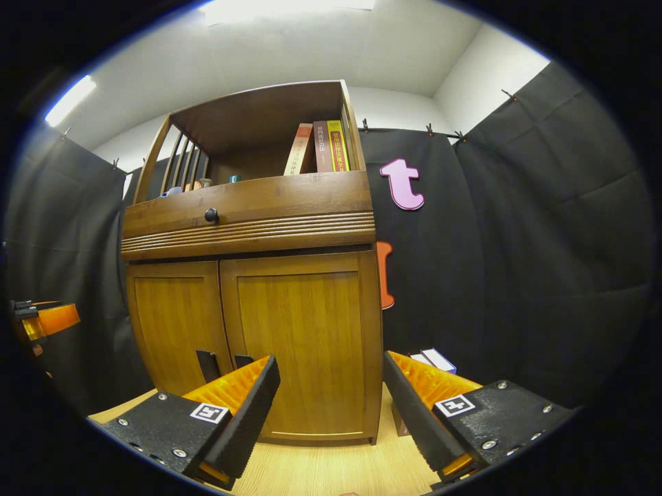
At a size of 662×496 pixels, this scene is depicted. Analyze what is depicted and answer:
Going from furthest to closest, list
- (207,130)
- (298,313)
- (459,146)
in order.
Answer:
(459,146) → (207,130) → (298,313)

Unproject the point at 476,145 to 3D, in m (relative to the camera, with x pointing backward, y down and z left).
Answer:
(-0.744, -0.531, -0.668)

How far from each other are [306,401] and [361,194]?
447mm

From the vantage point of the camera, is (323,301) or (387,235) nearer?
(323,301)

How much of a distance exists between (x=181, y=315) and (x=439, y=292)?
3.228 ft

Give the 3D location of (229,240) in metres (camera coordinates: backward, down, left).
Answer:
(-0.346, -0.015, 0.172)

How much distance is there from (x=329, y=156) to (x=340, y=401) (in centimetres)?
62.8

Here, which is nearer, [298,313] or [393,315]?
[298,313]

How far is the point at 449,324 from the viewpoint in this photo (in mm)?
885

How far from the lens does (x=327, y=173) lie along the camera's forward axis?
364 millimetres

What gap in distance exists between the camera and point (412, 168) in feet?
3.334

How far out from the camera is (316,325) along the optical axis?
1.127ft

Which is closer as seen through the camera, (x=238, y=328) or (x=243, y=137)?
(x=238, y=328)

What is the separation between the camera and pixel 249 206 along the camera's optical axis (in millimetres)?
357

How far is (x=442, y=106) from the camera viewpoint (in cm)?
138.9

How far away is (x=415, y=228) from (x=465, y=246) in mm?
270

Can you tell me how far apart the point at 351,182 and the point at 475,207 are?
0.780 metres

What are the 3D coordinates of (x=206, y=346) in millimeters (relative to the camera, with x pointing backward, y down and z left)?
(-347, 221, 245)

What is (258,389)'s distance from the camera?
0.093 m

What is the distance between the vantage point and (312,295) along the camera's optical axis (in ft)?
1.146

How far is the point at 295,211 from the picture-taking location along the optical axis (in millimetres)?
351

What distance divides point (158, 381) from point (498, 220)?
1290 millimetres

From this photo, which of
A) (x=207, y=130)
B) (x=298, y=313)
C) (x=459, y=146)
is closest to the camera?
(x=298, y=313)
